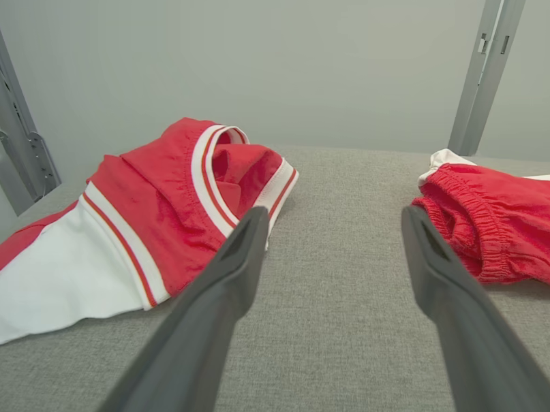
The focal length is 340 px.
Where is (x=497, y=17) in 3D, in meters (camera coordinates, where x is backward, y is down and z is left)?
(-0.581, -0.372, -0.434)

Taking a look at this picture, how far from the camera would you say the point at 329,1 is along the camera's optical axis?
0.614m

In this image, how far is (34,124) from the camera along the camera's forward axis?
0.828 metres

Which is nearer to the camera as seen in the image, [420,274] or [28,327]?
[420,274]

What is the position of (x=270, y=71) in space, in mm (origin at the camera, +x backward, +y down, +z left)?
(-698, -282, 9)

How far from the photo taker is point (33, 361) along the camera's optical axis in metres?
0.215

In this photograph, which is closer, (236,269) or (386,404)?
(236,269)

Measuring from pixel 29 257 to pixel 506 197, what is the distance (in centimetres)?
35.7

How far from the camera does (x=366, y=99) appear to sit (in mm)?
702

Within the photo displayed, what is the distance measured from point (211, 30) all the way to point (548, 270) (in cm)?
68.5

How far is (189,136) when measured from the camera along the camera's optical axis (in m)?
0.289

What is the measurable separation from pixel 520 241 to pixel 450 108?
57.2 cm

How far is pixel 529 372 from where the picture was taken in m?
0.052

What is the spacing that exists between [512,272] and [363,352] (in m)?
0.121

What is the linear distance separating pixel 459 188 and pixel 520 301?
0.093m

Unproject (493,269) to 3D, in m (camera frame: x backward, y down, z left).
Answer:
(-0.211, 0.044, -0.150)

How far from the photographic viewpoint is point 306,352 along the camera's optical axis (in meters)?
0.204

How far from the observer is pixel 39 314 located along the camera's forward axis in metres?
0.231

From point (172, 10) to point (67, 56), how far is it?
248 mm

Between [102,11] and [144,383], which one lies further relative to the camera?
[102,11]

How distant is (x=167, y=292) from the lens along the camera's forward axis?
225mm

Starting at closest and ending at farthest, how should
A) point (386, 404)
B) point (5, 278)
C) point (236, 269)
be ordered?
point (236, 269) < point (386, 404) < point (5, 278)

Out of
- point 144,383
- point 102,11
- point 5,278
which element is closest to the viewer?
point 144,383
